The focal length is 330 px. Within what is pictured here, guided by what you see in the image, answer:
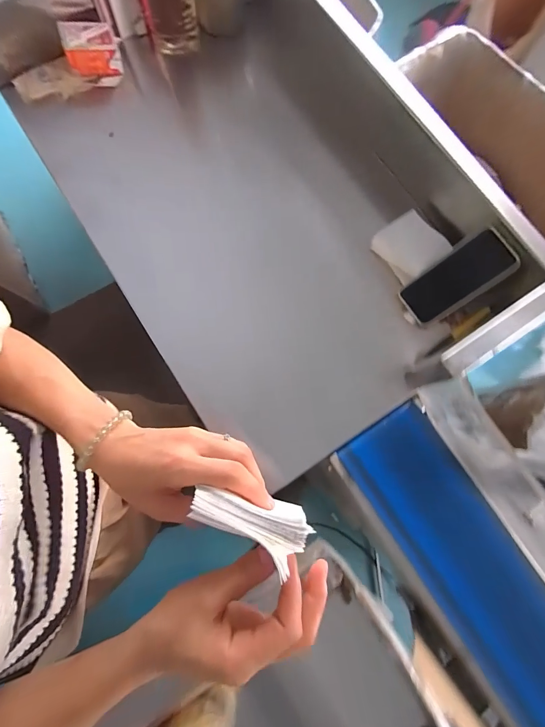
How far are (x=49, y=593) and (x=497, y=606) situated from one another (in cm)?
55.5

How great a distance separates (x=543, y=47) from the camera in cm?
120.7

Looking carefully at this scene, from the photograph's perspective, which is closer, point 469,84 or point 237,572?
point 237,572

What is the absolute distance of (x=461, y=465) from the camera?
491 mm

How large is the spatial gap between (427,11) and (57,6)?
1.956m

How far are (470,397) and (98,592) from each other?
580mm

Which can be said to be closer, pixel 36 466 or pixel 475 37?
pixel 36 466

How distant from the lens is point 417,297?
20.86 inches

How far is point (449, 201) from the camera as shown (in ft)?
1.880

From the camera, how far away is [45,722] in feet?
0.803

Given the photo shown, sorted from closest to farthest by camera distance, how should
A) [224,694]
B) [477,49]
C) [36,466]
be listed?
[36,466] → [224,694] → [477,49]

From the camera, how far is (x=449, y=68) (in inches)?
29.37

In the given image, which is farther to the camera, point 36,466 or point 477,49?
point 477,49

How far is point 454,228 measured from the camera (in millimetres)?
550

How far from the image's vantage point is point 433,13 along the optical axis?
1.676 metres

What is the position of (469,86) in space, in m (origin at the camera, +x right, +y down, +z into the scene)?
(0.437, -0.613, 0.740)

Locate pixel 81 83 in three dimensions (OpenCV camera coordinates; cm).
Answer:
(-33.7, -49.5, 59.0)

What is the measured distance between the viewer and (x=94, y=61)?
576mm

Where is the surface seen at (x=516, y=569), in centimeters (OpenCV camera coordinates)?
(33.8, 28.6, 46.3)

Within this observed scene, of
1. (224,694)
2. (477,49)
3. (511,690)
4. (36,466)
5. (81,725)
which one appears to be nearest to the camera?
(81,725)

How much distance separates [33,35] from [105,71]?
0.459 ft

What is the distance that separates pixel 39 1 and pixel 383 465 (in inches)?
37.94

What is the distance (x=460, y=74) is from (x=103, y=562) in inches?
45.79
